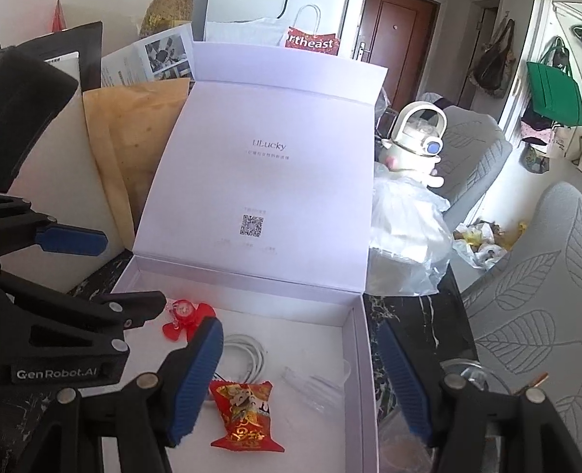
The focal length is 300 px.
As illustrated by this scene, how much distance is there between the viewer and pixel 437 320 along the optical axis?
0.324 meters

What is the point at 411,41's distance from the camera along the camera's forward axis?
2.942m

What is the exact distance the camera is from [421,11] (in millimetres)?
2633

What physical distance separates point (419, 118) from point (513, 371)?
0.409 metres

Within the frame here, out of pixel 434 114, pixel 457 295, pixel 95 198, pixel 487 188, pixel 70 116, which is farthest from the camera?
pixel 487 188

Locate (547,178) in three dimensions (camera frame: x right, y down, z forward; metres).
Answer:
(1.807, -0.425, 1.481)

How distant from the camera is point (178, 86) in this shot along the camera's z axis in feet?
0.962

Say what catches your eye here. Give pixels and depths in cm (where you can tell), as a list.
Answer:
- packet (244,416): 18.0 cm
- cable (252,352)

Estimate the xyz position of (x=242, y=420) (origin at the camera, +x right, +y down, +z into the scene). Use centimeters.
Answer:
(-3.5, 12.8, 17.7)

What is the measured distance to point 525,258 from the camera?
1.177 feet

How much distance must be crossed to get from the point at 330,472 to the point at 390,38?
13.349ft

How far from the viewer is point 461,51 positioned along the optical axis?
2.268m

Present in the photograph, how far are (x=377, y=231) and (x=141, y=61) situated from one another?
1.763ft

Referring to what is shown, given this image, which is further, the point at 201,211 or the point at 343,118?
the point at 343,118

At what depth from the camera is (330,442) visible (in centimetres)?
19.9

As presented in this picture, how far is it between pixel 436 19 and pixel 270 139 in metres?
3.870

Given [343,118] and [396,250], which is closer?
[396,250]

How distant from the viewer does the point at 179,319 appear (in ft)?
0.835
